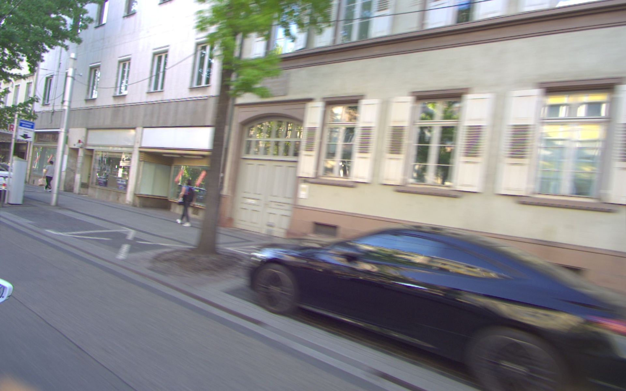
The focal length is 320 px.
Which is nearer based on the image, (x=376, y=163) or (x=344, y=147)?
(x=376, y=163)

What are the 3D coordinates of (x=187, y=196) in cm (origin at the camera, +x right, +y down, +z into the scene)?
(-456, -27, 1155)

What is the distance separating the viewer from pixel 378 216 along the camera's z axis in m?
9.10

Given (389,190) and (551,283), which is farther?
(389,190)

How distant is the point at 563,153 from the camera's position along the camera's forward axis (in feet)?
24.8

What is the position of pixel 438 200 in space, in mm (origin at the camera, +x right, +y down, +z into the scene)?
(3189, -91, 8263)

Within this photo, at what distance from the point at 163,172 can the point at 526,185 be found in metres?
16.1

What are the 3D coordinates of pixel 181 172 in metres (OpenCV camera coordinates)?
(-6.05, -1.40, 14.69)

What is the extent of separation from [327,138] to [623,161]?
7.20 m

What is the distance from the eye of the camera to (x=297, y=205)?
415 inches

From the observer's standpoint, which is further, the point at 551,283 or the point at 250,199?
the point at 250,199

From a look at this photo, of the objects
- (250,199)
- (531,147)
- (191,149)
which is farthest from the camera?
(191,149)

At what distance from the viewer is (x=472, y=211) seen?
7856mm

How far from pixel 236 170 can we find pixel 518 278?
419 inches

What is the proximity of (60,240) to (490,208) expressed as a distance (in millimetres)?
9997

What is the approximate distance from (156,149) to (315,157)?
873cm

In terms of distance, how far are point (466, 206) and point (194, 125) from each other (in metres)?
10.9

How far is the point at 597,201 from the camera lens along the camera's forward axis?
6.79 meters

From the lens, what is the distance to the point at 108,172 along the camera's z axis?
18845 millimetres

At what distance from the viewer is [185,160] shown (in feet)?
47.9

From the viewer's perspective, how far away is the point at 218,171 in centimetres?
659

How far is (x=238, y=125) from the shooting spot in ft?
40.2

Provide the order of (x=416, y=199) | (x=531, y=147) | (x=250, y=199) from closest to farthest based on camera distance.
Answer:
(x=531, y=147)
(x=416, y=199)
(x=250, y=199)
